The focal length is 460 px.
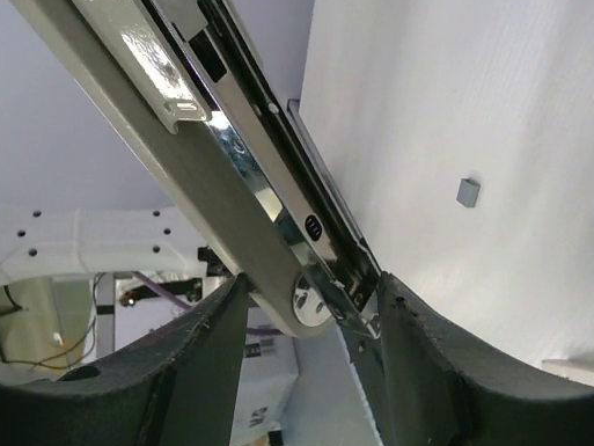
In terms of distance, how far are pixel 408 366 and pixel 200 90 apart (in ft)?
0.259

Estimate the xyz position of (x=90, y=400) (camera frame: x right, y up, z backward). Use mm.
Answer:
(-20, -18, -46)

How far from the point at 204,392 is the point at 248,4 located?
25.62 inches

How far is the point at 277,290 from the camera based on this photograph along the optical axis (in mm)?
145

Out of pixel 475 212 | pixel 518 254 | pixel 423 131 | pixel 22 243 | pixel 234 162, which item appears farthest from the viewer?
pixel 22 243

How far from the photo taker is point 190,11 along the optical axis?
103 millimetres

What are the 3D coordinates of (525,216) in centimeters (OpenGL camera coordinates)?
(12.1, 0.4, -23.3)

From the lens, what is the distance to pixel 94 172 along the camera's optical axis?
0.752 m

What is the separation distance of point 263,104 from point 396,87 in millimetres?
285

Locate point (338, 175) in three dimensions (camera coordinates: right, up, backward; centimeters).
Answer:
(4.8, 5.4, -51.9)

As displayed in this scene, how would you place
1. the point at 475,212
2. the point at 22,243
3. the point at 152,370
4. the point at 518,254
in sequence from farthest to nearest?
the point at 22,243
the point at 475,212
the point at 518,254
the point at 152,370

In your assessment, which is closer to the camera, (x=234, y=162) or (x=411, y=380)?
(x=411, y=380)

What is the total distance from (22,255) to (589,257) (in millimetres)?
430

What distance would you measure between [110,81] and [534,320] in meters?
0.221

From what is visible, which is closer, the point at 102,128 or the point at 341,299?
the point at 341,299

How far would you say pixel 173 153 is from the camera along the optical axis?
0.389ft

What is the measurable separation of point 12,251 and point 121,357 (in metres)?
0.392

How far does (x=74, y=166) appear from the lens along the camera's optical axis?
739mm

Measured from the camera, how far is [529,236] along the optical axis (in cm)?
22.9

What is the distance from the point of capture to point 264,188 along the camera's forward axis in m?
0.127

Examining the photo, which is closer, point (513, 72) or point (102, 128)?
point (513, 72)

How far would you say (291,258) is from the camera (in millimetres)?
143

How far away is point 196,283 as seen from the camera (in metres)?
1.496
